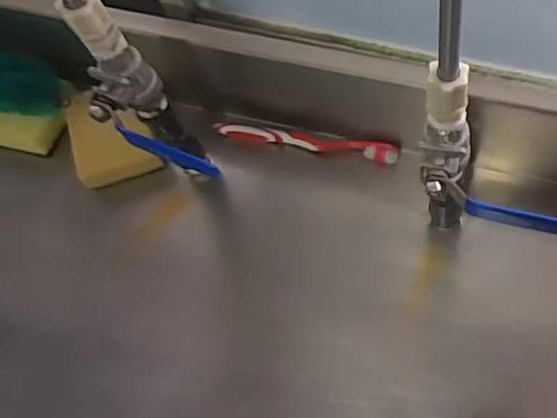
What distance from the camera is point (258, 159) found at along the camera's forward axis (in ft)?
1.976

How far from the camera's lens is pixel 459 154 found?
37.5cm

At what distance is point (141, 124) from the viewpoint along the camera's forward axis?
1.684 feet

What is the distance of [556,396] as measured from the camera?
426 millimetres

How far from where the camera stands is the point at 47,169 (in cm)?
72.1

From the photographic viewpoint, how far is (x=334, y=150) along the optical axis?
1.866ft

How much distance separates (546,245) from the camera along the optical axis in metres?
0.494

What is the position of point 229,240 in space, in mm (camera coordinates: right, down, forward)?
(-41, 34, 606)

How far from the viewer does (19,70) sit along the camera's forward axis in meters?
0.622

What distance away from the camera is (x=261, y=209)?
1.985ft
